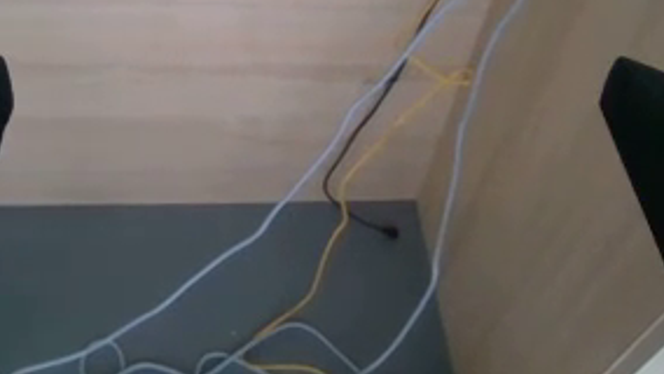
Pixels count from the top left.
**Question:** I want the one farther from the camera, the spot at (59,85) or the spot at (625,232).
a. the spot at (59,85) b. the spot at (625,232)
**Answer:** a. the spot at (59,85)

**Question:** Tell me the distance from the viewpoint to the spot at (578,307).
a. 156.5 centimeters b. 84.6 centimeters
**Answer:** b. 84.6 centimeters

**Question:** Depth reading at the spot at (538,136)?
a. 50.0 centimeters b. 27.3 centimeters c. 91.4 centimeters
**Answer:** c. 91.4 centimeters

**Question:** How far is the spot at (286,136) from where the picture was taken?
a. 245.1 centimeters b. 506.3 centimeters c. 1046.1 centimeters d. 118.6 centimeters
**Answer:** d. 118.6 centimeters

**Question:** Say the depth of the spot at (181,167).
a. 49.2 centimeters b. 77.4 centimeters c. 121.7 centimeters d. 191.3 centimeters
**Answer:** c. 121.7 centimeters

